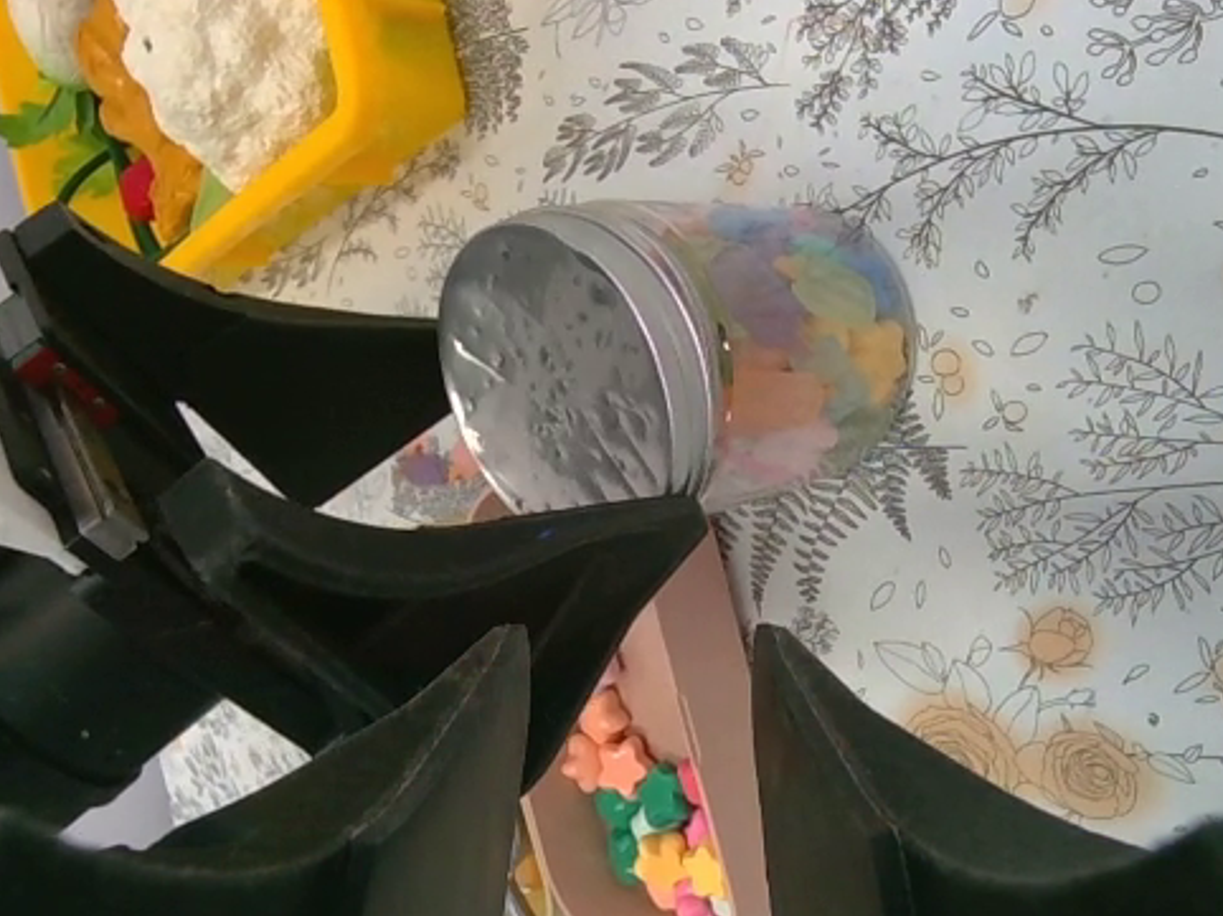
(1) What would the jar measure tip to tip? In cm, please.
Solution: 13.0 cm
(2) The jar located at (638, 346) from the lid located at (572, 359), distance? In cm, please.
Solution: 2.3 cm
